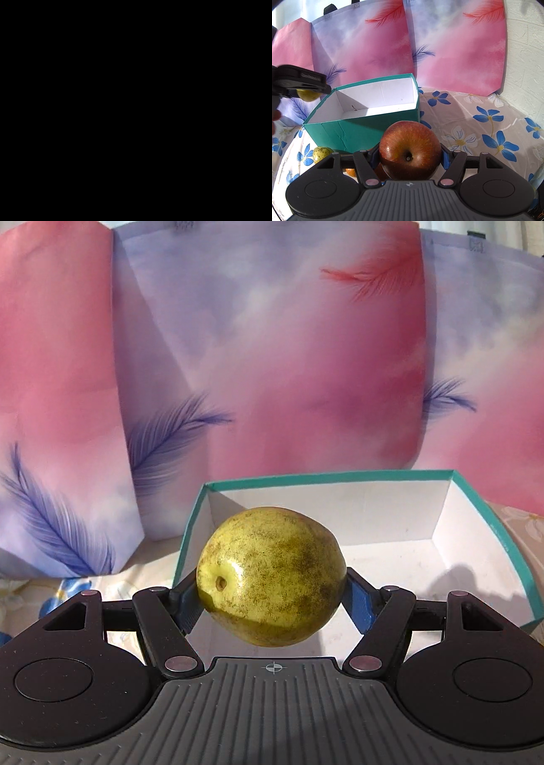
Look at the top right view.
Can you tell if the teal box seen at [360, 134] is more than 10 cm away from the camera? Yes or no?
Yes
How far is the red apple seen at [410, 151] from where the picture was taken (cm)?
10.0 cm
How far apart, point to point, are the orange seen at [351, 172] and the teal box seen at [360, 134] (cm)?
7.8 cm
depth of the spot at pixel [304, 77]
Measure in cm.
11.4 cm
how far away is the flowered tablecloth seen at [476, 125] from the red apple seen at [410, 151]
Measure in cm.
27.6 cm
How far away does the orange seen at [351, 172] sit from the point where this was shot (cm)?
20.9 cm
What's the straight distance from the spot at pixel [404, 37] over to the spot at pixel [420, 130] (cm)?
43.0 cm
